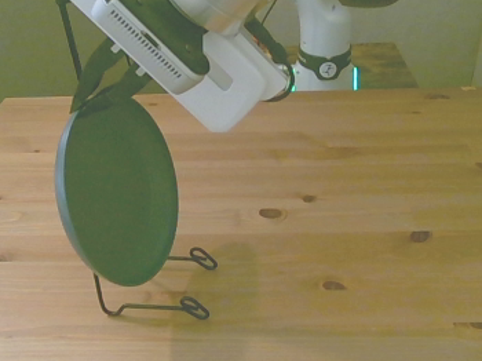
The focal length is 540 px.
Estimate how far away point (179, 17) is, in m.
0.394
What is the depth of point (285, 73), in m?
0.432
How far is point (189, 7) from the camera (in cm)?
37.5
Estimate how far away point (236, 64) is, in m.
0.420
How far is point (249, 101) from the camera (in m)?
0.436
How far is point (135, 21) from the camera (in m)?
0.419
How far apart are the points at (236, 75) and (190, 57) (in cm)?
3.9
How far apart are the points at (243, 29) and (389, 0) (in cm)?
12.4
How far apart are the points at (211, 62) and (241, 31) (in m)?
0.035
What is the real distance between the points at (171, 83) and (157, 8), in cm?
6.3
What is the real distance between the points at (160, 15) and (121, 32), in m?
0.036
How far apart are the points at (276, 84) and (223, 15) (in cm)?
8.3
